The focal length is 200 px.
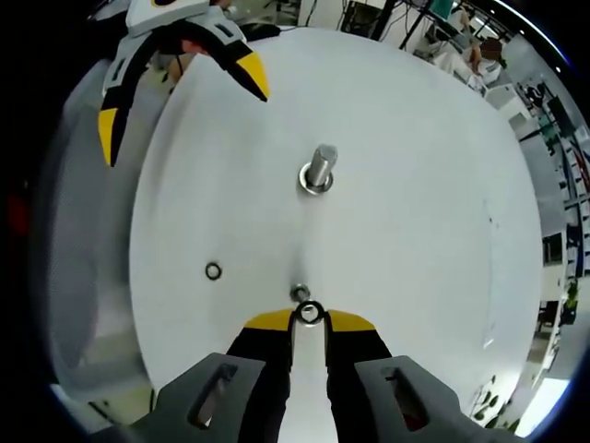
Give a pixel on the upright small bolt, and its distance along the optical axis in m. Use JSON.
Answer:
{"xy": [301, 293], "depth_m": 0.187}

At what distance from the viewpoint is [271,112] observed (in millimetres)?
225

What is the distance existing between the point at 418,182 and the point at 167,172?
1.090 feet

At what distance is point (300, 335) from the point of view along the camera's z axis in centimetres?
18.3

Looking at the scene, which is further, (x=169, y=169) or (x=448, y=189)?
(x=448, y=189)

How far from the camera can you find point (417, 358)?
0.625 ft

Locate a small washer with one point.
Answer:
[311,313]

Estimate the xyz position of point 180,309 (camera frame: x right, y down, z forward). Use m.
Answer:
(-0.135, 0.093, 0.172)

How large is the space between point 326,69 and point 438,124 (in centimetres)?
23.0

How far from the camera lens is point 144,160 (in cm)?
19.8

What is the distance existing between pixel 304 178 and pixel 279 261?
8.8cm

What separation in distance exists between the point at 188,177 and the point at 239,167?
0.064m

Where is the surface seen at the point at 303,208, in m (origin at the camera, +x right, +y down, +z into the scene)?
(0.002, -0.019, 0.207)

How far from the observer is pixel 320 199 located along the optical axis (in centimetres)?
21.1

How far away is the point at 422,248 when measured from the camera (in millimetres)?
217

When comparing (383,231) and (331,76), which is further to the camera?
(331,76)

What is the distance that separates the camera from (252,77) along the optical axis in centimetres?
12.3

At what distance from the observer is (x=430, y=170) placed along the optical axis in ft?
0.791

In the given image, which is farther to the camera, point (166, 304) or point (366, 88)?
point (366, 88)
